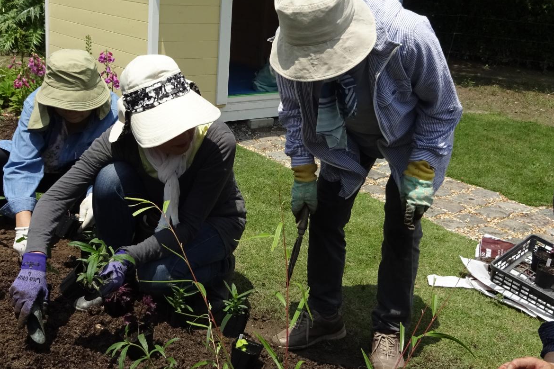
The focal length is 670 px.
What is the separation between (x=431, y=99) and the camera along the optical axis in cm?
251

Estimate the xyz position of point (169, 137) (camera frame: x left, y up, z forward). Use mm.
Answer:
(408, 178, 2497)

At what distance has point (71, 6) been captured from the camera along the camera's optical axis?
25.3 feet

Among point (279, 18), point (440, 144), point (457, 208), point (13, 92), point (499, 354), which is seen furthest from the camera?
point (13, 92)

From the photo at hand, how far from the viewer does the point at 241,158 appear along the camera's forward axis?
5822mm

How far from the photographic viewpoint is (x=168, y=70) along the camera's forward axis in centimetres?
267

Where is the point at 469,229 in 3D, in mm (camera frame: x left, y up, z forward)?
(-1305, -300, 4660)

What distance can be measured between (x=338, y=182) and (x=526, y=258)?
1.56 metres

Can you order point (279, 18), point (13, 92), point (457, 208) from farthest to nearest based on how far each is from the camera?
1. point (13, 92)
2. point (457, 208)
3. point (279, 18)

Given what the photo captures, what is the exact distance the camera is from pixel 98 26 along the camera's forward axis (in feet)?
23.3

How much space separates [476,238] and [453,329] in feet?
4.52

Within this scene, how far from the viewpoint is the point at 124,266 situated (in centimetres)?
265

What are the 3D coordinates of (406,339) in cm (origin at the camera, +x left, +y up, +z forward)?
(-57, -68, 307)

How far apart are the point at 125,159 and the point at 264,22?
7.16 meters

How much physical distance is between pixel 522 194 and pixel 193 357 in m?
3.71

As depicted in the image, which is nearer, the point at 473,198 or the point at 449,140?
the point at 449,140

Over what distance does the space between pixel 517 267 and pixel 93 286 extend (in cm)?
232

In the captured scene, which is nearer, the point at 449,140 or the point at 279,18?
the point at 279,18

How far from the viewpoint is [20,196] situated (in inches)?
122

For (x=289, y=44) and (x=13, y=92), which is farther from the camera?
(x=13, y=92)

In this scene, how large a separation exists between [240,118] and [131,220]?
4.02 m

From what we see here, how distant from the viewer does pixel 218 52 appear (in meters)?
6.55

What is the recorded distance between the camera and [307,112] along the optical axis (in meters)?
2.63
